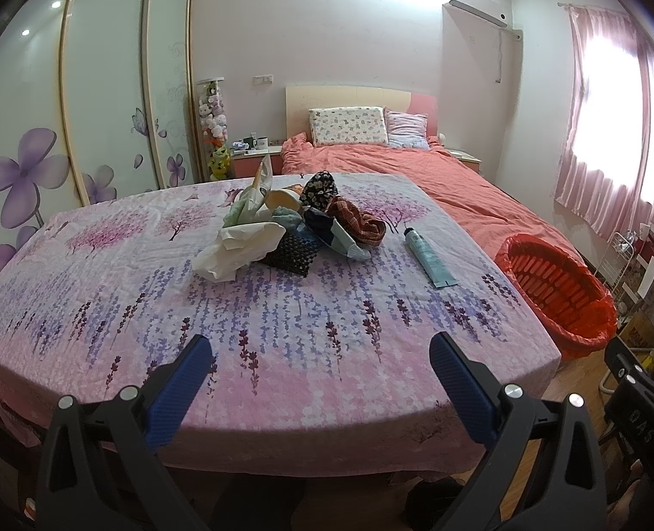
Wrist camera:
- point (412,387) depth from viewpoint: 19.9 cm
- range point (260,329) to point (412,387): 15.3 cm
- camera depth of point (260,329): 24.9 cm
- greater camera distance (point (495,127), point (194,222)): Point (495,127)
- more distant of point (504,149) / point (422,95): Point (504,149)
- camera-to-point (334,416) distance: 18.0 cm
